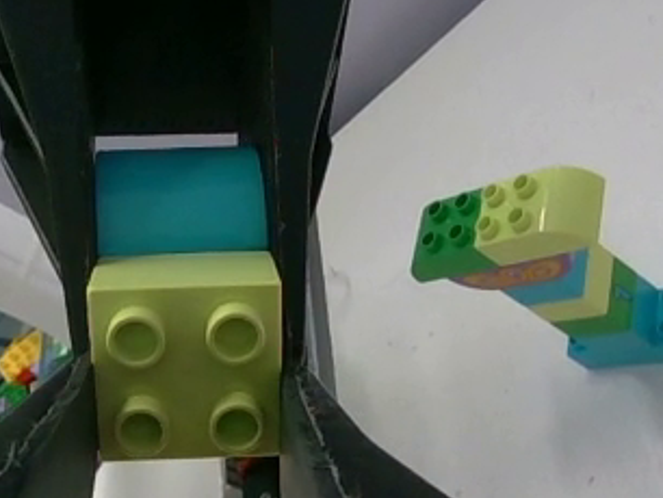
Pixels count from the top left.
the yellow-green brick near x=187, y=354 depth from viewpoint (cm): 14.3
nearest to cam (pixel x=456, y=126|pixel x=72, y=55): pixel x=72, y=55
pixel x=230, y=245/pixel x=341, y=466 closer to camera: pixel x=341, y=466
